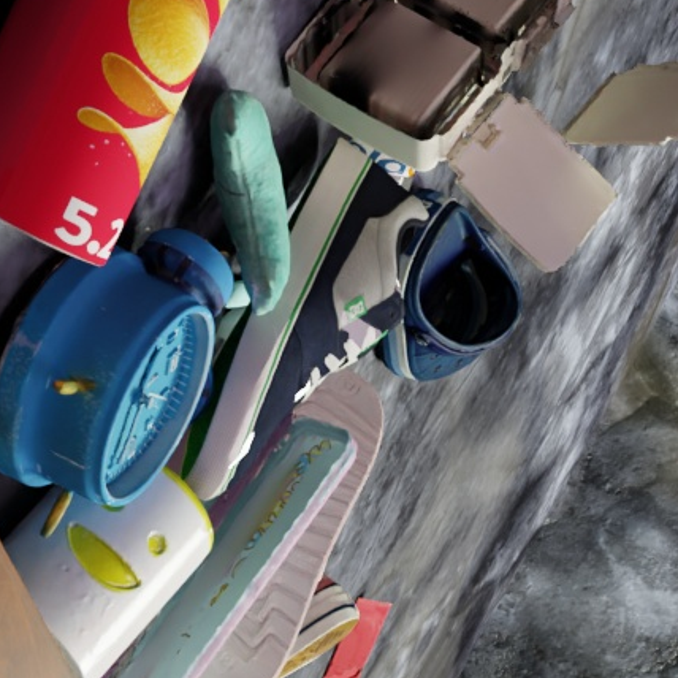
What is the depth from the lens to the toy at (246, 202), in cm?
69.6
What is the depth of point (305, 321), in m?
0.740
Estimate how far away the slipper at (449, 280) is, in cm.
110.2
